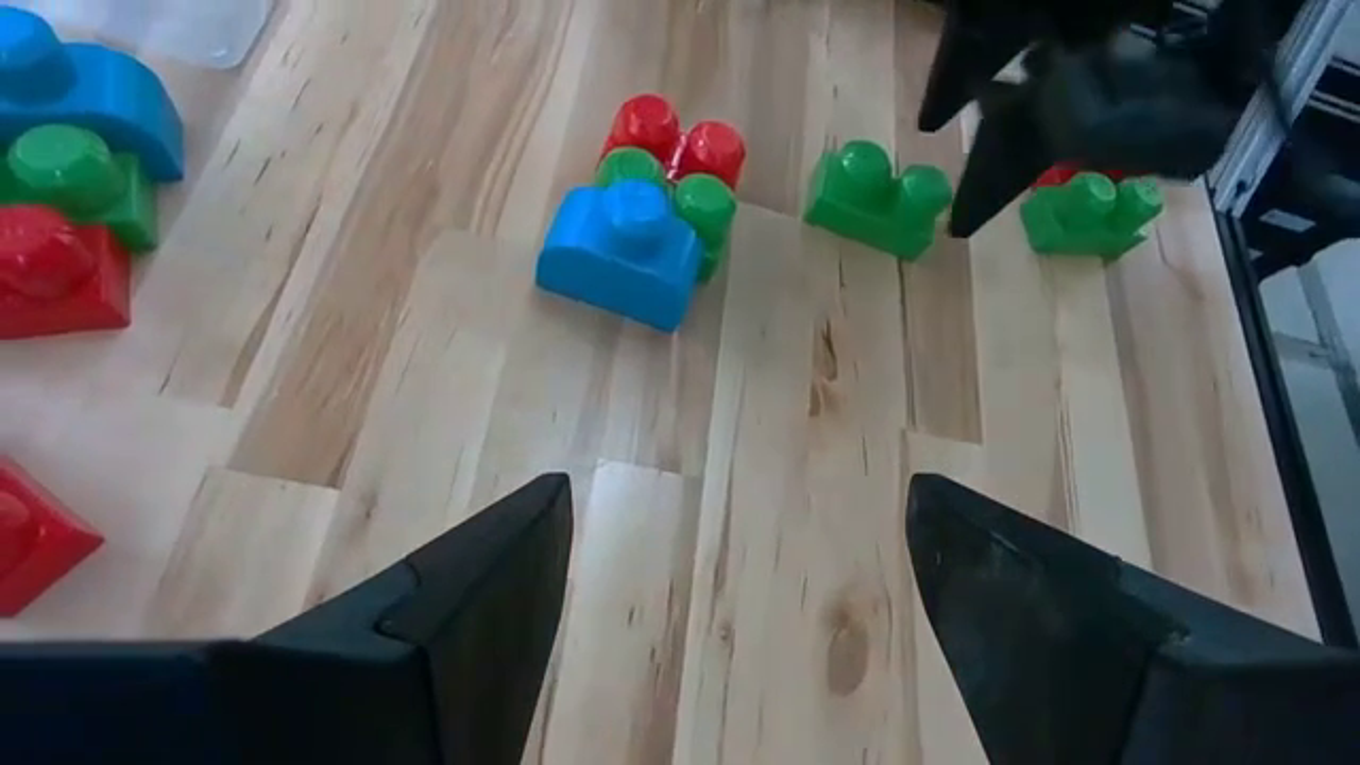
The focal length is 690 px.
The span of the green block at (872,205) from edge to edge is 4.0 cm.
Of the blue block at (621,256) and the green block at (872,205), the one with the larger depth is the green block.
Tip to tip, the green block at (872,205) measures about 6.2 cm.
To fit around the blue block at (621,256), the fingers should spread 6.0 cm.
